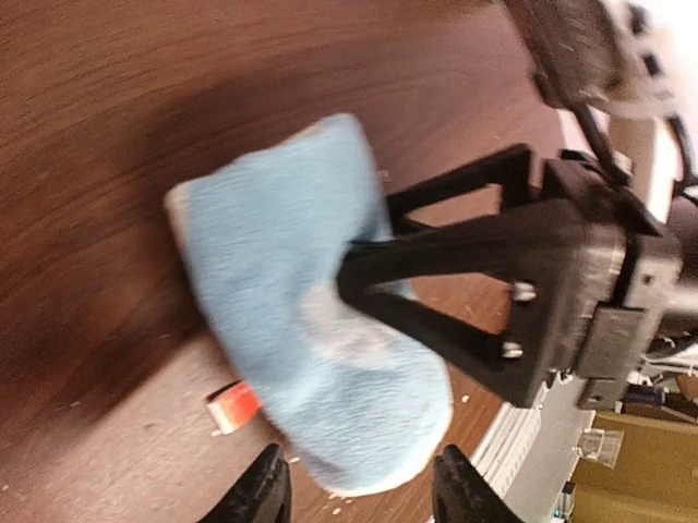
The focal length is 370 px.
What's the distance to the spot at (64, 294) from the camera position (centimetres)?
Answer: 9.3 centimeters
what is distance of the spot at (309, 259) to the camera
Answer in centimetres.
Answer: 11.1 centimeters
distance from camera to the spot at (430, 321) (centimetres)?
Answer: 11.6 centimeters
How far from the spot at (430, 321) is the spot at (408, 78) (centimetres)?
Answer: 15.9 centimeters
Using depth, how far is the spot at (64, 294) from the spot at (405, 102) (centimetres)?
Answer: 19.5 centimeters
Say which is nearer to the lens: the spot at (405, 102) or the spot at (520, 415).
Answer: the spot at (405, 102)
Is the spot at (408, 78) less than 10 centimeters away from where the picture was taken?
Answer: no
camera to the spot at (119, 173) distance pls
Answer in centimetres.
Answer: 10.3 centimeters
